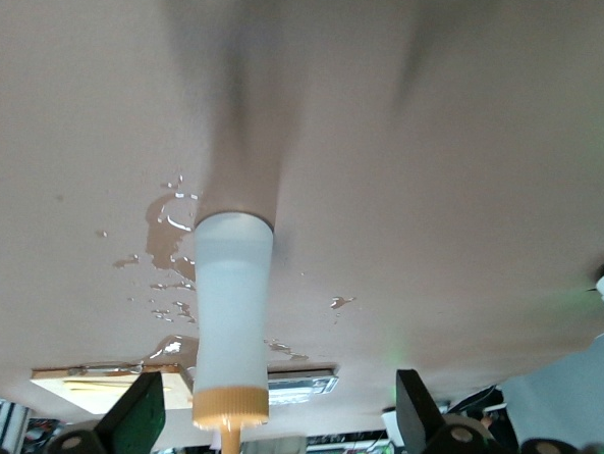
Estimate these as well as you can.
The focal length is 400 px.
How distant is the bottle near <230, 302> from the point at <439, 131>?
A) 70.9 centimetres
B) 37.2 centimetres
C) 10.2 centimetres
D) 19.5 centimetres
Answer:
D
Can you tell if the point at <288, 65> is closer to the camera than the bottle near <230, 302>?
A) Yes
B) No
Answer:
A
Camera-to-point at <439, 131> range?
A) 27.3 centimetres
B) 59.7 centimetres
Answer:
A
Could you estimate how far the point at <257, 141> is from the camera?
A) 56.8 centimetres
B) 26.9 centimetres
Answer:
B
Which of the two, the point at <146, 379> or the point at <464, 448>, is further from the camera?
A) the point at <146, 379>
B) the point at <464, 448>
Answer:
A
